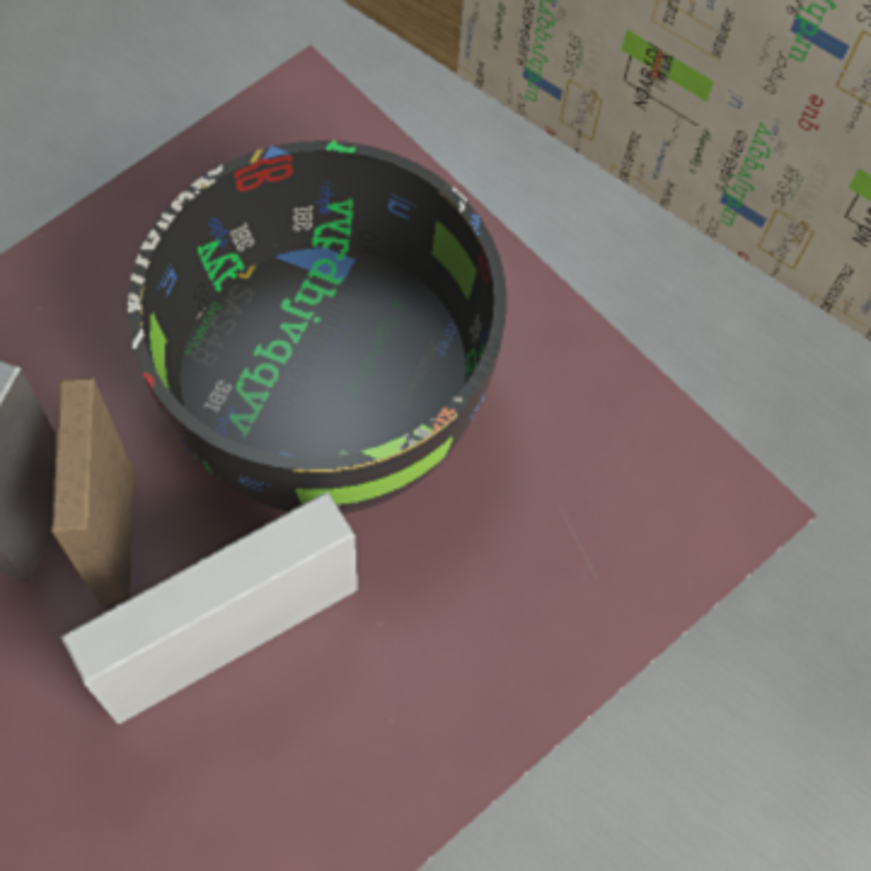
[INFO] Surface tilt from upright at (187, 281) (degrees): 8
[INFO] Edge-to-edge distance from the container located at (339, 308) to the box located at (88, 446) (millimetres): 14
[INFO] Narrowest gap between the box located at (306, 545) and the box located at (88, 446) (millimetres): 18
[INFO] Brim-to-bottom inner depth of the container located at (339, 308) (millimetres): 50
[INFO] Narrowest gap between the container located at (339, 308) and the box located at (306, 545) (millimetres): 5
